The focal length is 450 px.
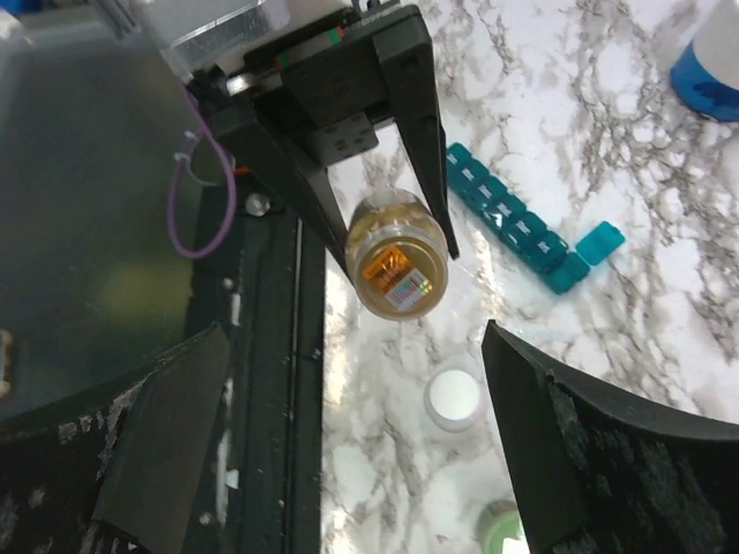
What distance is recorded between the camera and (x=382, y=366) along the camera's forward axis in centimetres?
45.4

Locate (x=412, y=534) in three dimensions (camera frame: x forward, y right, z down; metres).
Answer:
(0.397, 0.035, 0.225)

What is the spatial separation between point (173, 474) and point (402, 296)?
112 mm

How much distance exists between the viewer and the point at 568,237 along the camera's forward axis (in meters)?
0.47

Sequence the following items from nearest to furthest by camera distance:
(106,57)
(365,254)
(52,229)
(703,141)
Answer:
(365,254) → (703,141) → (52,229) → (106,57)

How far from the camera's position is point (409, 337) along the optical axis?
1.508 feet

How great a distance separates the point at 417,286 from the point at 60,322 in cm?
52.1

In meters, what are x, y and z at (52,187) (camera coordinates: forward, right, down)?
(0.613, -0.438, -0.126)

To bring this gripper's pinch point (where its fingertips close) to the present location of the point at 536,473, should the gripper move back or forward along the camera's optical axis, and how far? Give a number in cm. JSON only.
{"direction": "back", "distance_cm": 4.6}

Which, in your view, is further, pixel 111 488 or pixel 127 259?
pixel 127 259

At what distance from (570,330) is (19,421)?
1.441 ft

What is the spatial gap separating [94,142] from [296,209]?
0.56 meters

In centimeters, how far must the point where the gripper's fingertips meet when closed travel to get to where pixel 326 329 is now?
33.2

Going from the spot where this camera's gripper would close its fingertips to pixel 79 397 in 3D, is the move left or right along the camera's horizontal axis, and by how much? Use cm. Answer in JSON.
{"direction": "left", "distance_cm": 5.3}

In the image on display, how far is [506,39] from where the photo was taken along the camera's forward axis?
1.885 ft

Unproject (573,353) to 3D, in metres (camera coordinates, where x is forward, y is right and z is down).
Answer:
(0.428, 0.190, 0.071)

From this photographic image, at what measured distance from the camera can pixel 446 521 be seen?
39.6 cm

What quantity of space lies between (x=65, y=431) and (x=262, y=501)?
0.41m

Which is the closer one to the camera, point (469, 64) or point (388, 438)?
point (388, 438)

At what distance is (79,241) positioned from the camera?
0.57m

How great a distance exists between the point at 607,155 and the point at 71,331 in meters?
0.65

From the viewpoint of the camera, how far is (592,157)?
0.50 meters

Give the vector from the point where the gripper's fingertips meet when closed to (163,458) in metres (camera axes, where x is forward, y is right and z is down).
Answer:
(-0.046, -0.042, 0.022)

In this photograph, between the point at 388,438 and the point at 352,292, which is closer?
the point at 388,438

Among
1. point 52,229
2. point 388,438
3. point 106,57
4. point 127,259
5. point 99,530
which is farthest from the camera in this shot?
point 106,57

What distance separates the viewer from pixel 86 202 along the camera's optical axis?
0.59 m

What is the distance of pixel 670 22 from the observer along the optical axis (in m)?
0.54
